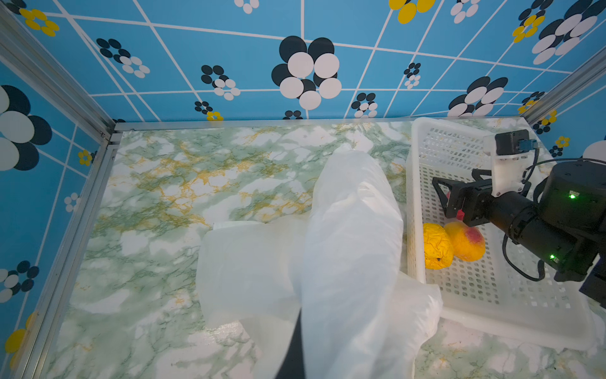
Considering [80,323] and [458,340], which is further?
[458,340]

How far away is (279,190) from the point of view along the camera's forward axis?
1.468 ft

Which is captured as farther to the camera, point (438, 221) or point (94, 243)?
point (438, 221)

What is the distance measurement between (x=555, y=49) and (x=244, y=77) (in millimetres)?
732

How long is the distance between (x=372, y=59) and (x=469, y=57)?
235 millimetres

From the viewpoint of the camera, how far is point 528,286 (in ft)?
1.32

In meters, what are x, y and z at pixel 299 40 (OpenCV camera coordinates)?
(-0.033, -0.242, 0.405)

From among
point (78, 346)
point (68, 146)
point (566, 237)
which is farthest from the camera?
point (68, 146)

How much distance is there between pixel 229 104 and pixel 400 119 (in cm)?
44.8

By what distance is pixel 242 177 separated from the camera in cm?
44.9

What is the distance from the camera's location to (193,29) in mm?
361

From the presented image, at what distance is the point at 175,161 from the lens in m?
0.45

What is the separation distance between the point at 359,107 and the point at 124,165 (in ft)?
1.79

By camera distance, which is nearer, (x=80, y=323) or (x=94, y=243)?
(x=80, y=323)

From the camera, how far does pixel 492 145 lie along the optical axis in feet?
1.06

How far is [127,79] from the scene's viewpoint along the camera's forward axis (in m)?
0.41

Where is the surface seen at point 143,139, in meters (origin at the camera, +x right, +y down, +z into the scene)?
(-0.375, -0.075, 0.459)

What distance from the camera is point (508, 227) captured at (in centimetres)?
30.8

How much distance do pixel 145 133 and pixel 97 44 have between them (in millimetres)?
161

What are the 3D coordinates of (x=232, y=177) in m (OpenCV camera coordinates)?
(-0.176, 0.002, 0.447)

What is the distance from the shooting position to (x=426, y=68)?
0.50 metres

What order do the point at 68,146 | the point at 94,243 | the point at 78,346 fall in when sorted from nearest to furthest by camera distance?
the point at 78,346, the point at 94,243, the point at 68,146

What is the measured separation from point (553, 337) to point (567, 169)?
0.755 feet
